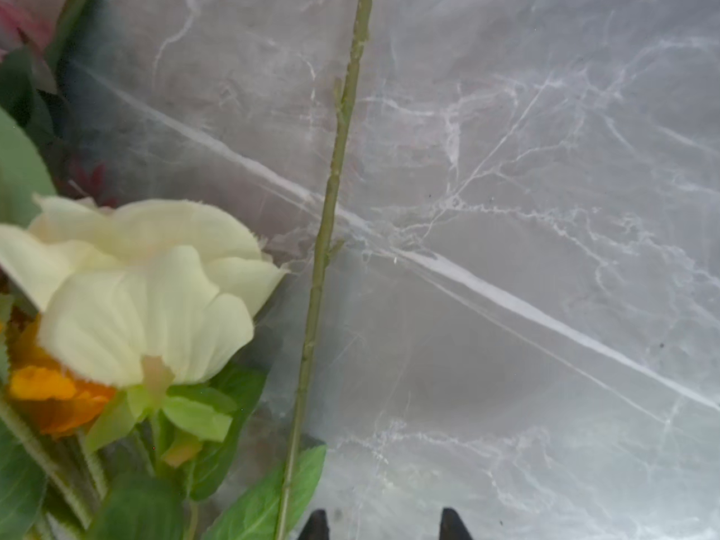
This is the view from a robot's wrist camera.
**Question:** Ignore everything else; how wide is the cream bloom @ (146, 324)?
**Answer:** 4 cm.

**Question:** camera to the cream bloom @ (146, 324) distance pls
**Answer:** 10 cm.

